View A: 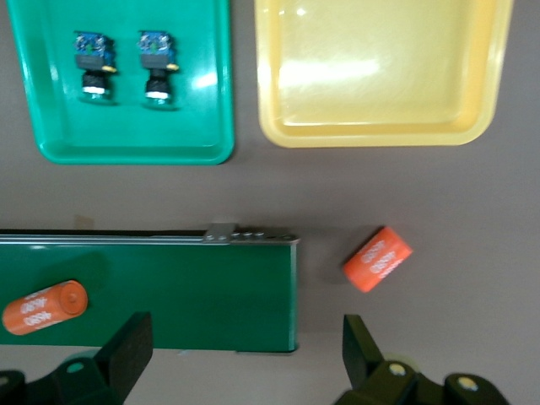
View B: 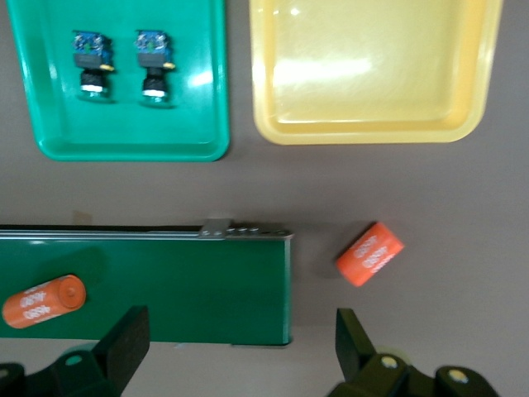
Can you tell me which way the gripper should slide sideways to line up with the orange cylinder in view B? Left.
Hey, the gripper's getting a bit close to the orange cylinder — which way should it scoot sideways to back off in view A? Right.
